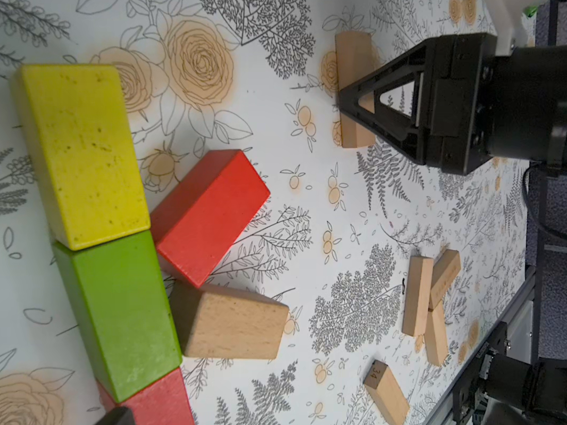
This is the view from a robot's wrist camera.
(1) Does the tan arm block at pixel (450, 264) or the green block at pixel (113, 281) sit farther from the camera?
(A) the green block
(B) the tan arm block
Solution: B
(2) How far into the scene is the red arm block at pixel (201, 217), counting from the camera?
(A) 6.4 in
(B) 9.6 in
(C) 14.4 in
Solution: A
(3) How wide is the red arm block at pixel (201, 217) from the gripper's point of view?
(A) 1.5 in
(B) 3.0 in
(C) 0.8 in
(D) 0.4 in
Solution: A
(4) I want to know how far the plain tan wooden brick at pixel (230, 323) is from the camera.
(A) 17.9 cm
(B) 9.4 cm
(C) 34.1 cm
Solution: A
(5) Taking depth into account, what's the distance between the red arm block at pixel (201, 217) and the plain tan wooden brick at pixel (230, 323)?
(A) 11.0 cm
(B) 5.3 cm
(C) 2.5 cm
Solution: B
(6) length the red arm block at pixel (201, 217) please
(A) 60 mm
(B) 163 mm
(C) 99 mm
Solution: A
